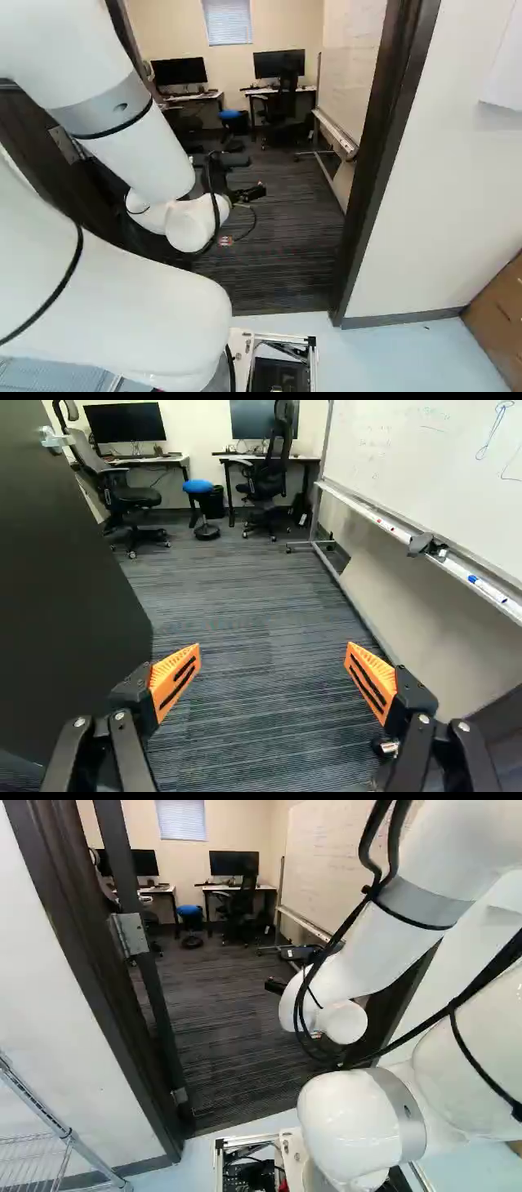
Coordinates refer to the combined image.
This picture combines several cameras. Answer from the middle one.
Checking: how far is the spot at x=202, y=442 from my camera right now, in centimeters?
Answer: Approximately 250.7 centimeters.
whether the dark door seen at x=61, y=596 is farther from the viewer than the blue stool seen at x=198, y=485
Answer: no
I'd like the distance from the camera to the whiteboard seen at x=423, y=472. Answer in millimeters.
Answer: Roughly 757 millimeters.
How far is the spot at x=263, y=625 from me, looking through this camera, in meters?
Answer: The camera is 1.332 meters from the spot at x=263, y=625.
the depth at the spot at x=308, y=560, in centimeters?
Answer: Roughly 201.6 centimeters from the viewpoint.
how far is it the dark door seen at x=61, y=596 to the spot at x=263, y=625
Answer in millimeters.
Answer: Estimated: 985 millimeters.
